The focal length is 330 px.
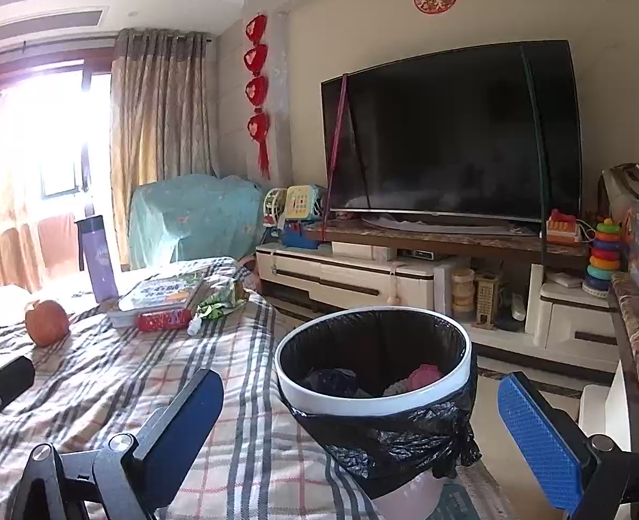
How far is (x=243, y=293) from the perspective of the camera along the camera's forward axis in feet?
1.751

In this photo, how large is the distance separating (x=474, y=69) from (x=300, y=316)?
1390 millimetres

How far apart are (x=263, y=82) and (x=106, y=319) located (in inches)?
77.94

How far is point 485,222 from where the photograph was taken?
3.844 feet

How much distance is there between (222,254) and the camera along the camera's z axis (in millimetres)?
1914

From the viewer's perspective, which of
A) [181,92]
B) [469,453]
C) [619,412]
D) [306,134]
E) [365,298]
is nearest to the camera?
[469,453]

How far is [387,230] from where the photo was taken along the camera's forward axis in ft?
4.502

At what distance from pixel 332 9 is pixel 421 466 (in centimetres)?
221.0

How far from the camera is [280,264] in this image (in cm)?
182.1

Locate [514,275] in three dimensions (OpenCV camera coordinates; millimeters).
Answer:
(804, 59, 1196)

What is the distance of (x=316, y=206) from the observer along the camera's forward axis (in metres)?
1.781

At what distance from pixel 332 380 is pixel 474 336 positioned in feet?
3.059

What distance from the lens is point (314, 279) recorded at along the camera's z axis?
163.7 cm

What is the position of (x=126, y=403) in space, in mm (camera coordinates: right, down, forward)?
(-215, 150, 290)

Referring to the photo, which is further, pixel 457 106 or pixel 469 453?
pixel 457 106

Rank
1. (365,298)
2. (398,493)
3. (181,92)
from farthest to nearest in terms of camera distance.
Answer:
1. (181,92)
2. (365,298)
3. (398,493)

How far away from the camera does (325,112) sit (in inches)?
62.06

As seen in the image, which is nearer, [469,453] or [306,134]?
[469,453]

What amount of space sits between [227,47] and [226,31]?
195 mm

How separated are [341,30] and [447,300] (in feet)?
5.339

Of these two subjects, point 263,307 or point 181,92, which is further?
point 181,92

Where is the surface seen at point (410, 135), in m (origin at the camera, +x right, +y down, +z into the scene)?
(0.377, -0.540, 1.314)

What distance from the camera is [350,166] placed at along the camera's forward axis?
1.585 m
